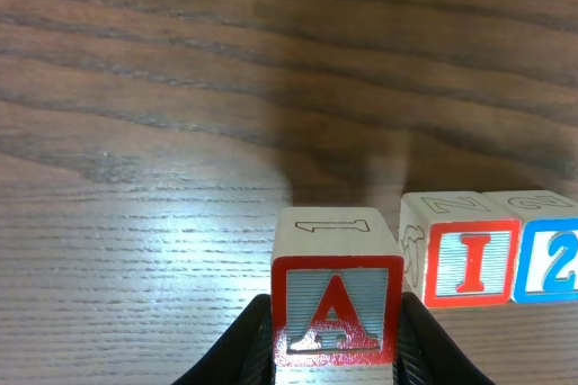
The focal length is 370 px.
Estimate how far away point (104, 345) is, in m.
0.142
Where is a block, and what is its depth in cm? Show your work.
Pixel: (337, 260)
Edge pixels: (272, 287), (400, 287)
Apparent size = 400 - 272 = 128 px
True size ≈ 2.9 cm
Depth = focal length · true size / apparent size = 370 · 2.9 / 128 = 8.4 cm
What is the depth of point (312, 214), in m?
0.107
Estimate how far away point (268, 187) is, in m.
0.131
